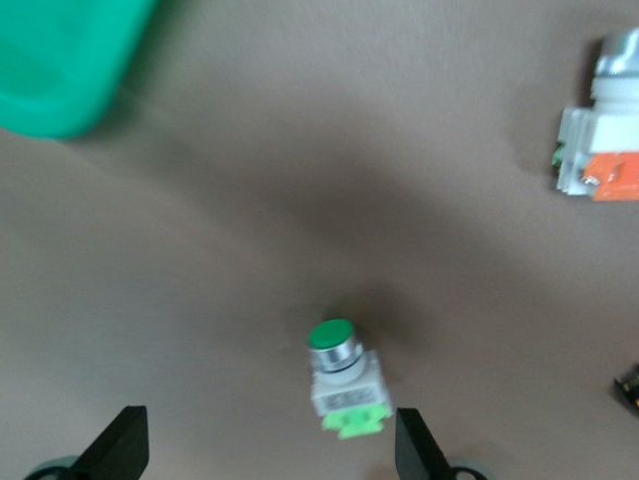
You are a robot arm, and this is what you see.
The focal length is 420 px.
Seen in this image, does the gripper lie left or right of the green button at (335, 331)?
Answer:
Left.
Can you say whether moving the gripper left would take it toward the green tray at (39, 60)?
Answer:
Yes.
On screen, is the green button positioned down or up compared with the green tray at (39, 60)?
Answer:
Down.
